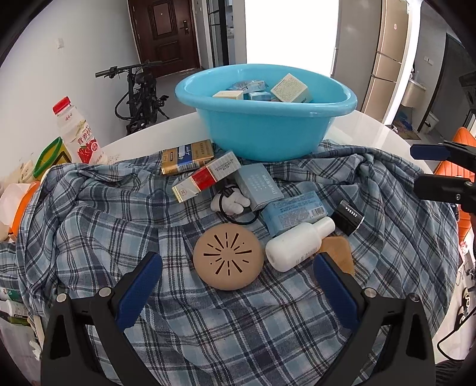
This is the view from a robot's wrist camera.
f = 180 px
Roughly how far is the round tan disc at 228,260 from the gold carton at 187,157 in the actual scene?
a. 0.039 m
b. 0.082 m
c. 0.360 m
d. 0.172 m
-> d
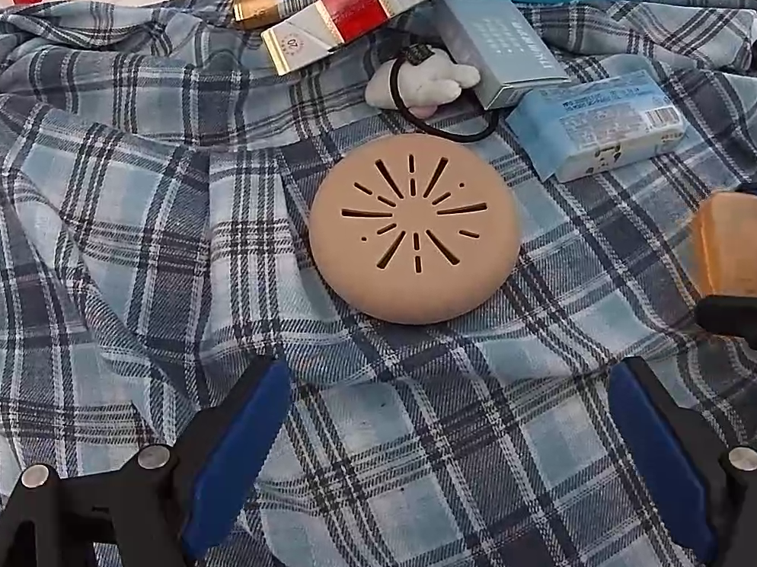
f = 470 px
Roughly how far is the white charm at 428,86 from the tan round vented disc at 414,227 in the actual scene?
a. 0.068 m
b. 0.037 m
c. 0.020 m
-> a
